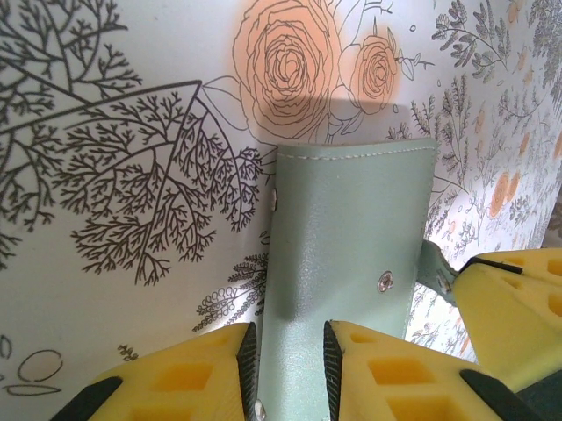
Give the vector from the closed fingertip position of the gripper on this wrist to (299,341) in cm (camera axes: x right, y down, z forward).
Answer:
(0.3, 0.7, 1.4)

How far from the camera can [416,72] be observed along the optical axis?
139 millimetres

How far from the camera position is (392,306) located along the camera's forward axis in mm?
141

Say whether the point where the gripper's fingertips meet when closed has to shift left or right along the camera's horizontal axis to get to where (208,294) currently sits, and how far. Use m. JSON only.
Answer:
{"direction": "left", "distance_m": 0.023}

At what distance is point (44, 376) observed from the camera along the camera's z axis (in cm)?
7.0

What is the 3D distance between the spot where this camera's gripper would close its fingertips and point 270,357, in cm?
2.1

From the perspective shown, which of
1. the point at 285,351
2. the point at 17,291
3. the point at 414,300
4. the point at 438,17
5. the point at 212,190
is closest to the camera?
the point at 17,291

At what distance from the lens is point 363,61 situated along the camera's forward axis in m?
0.114

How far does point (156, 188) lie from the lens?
0.076 m

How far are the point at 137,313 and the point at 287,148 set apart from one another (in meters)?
0.056

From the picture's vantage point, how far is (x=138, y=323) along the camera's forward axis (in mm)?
82

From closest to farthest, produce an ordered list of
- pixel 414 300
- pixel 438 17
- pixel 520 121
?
pixel 438 17 → pixel 414 300 → pixel 520 121

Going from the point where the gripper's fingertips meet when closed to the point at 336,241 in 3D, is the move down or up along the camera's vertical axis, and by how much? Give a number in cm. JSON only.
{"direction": "up", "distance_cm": 2.5}

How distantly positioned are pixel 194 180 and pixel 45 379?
0.052 metres

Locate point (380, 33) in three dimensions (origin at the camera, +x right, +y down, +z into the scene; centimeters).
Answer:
(3.3, -6.1, 11.6)

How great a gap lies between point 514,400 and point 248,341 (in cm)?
5.4

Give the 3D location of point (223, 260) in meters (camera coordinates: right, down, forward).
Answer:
(-0.017, 0.014, 0.095)

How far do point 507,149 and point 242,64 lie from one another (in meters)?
0.257

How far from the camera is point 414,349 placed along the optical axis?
7.1 centimetres

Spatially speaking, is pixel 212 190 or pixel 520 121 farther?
pixel 520 121

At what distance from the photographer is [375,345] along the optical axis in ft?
0.241

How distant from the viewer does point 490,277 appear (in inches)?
4.38

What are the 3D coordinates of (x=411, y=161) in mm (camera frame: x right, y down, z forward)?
(45, -17, 120)

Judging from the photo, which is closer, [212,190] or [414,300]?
[212,190]

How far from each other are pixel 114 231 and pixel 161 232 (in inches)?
0.41

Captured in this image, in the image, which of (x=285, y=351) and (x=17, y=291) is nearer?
(x=17, y=291)
